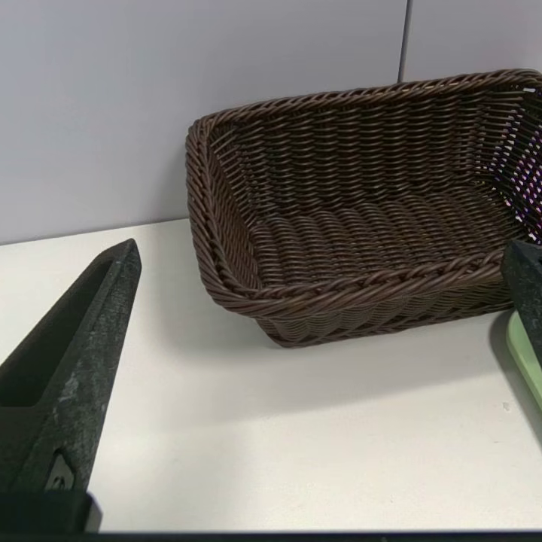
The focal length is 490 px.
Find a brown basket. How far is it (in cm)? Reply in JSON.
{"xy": [403, 195], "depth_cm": 44.1}
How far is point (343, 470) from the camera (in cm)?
29.4
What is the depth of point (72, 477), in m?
0.079
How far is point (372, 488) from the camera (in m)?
0.286
